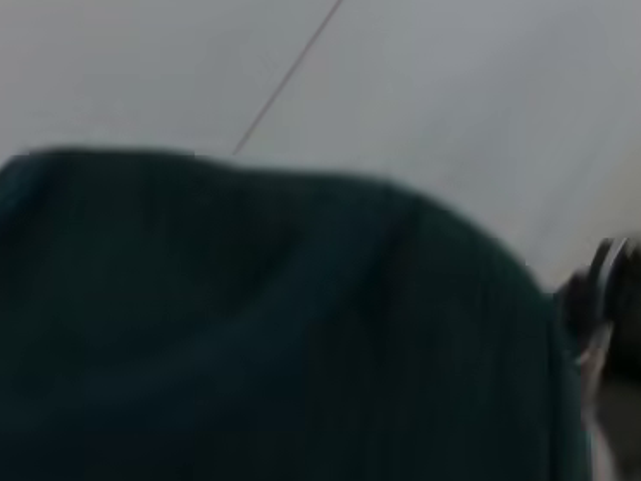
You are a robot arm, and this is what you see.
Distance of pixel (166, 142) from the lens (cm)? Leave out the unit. 65.7
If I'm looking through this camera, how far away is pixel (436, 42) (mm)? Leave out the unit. 859
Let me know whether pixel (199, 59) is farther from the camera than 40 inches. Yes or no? No
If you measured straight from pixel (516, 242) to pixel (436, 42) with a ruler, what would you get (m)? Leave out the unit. 0.409
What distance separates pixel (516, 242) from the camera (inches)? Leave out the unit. 47.7
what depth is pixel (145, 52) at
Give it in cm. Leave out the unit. 60.7
